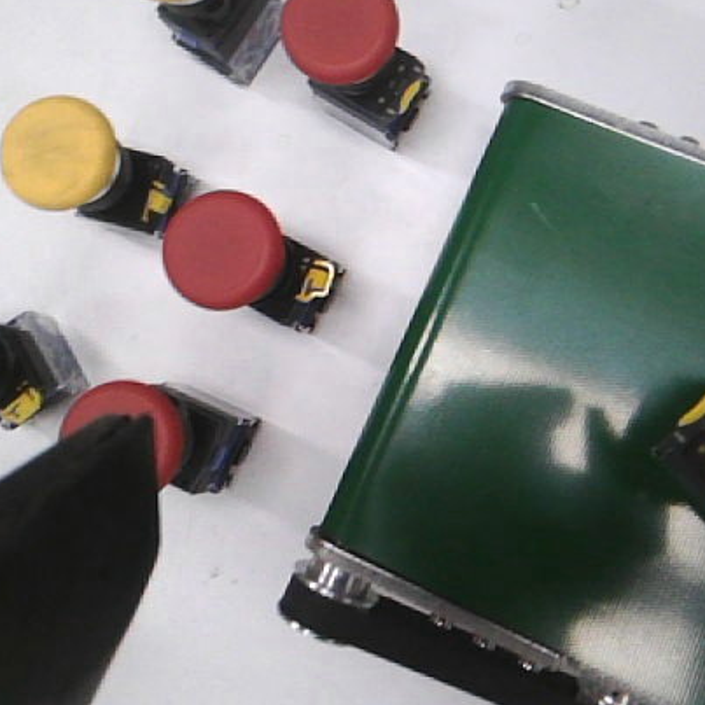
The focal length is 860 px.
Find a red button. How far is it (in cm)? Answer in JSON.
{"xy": [340, 21], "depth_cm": 26.8}
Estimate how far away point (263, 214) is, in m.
0.26
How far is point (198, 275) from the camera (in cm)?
26.1
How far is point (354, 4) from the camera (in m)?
0.27
